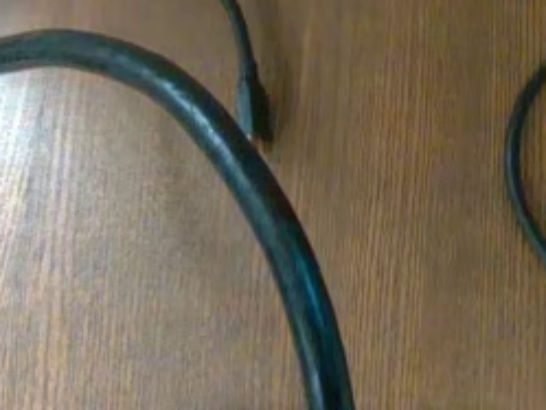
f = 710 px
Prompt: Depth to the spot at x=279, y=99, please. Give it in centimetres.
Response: 28.5 cm or so.

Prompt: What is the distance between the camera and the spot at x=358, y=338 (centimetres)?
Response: 25.8 cm from the camera.

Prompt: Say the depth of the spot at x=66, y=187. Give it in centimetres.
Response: 28.3 cm from the camera.

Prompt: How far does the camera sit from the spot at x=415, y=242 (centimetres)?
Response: That's 26.6 cm.

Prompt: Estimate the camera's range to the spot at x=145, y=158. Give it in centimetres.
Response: The depth is 28.4 cm.

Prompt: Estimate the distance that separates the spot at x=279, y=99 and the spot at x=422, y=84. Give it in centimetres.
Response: 5.7 cm

